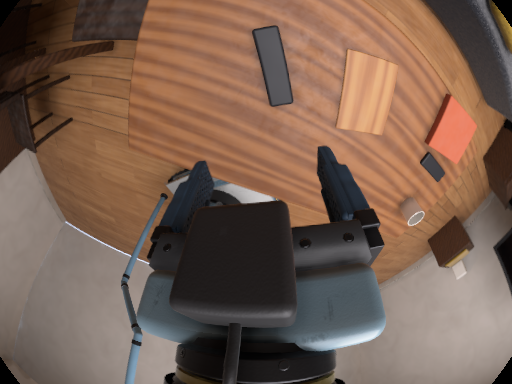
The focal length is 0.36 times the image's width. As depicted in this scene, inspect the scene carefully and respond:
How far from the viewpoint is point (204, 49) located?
329 millimetres

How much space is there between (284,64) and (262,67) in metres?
0.050

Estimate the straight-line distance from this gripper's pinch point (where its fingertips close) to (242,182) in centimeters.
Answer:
44.3

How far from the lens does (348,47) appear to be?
0.299 metres

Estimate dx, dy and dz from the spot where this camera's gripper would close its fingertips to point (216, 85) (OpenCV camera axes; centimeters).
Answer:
(-10.3, -24.0, 23.7)

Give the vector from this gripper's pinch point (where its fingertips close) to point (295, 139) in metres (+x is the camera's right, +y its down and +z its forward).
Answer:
(0.103, -0.122, 0.327)

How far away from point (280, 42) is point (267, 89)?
0.119 m

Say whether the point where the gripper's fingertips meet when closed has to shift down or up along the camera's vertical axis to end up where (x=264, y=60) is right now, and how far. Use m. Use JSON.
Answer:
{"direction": "up", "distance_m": 0.269}

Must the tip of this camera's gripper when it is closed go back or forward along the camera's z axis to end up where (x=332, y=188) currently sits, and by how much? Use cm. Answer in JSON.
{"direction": "back", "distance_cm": 5.3}

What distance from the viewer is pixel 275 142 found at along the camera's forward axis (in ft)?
1.622

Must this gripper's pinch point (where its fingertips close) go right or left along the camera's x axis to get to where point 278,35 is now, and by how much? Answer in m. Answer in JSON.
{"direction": "right", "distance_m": 0.043}

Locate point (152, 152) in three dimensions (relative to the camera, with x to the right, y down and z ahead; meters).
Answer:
(-0.342, -0.130, 0.530)

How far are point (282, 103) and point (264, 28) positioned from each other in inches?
7.41

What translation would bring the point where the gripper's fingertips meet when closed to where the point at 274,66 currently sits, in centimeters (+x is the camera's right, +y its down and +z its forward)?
(3.6, -25.8, 18.6)

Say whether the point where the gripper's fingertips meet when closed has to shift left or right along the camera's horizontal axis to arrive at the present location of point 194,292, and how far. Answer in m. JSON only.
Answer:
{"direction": "left", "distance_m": 0.020}

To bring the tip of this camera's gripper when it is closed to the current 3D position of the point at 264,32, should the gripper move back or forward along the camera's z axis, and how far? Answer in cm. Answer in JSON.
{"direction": "forward", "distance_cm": 13.2}

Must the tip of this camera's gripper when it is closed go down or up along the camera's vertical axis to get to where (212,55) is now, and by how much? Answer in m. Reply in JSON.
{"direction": "up", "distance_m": 0.299}

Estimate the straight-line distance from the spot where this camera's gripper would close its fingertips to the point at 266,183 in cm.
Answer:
43.9

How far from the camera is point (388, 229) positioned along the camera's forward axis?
2.431ft

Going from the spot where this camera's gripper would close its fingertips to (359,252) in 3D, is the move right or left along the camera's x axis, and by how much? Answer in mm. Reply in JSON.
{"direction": "right", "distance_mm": 33}
